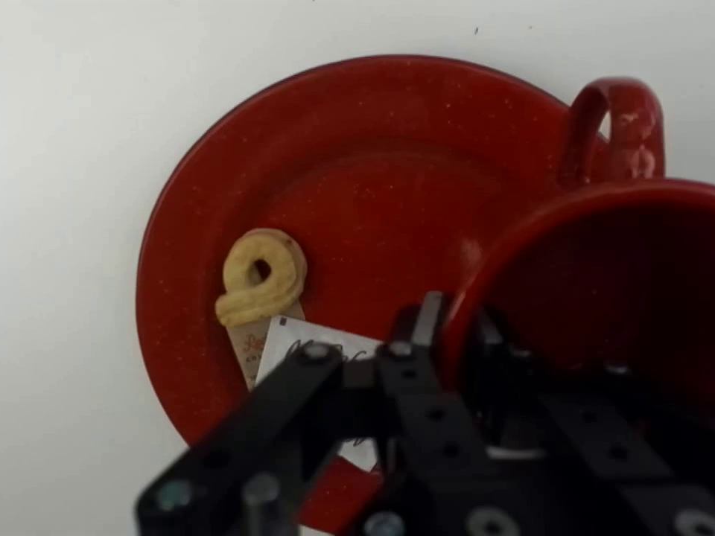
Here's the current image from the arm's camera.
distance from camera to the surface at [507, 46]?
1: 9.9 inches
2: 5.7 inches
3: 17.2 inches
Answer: 1
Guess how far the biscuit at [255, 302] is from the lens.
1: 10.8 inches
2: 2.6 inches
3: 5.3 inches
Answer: 1
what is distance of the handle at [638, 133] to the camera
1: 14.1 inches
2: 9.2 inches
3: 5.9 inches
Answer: 3
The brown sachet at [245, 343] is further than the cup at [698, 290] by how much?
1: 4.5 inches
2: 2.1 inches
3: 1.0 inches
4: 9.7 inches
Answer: 1
